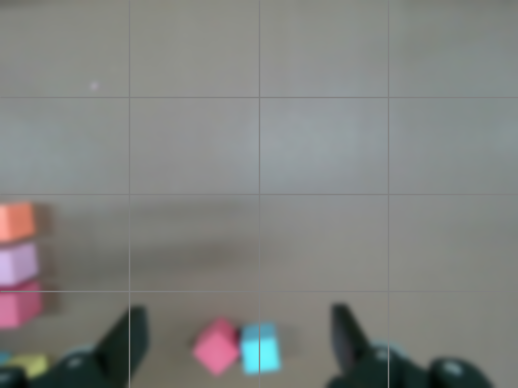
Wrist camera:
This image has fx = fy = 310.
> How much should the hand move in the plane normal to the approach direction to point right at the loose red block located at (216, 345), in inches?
2.5 inches to the left, 9.6 inches down
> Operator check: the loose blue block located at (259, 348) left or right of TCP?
right
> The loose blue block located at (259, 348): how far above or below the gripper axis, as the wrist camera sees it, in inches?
9.9 inches down
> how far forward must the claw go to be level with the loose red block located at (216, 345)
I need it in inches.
13.8 inches
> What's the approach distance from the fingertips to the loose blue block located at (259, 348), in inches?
14.0 inches
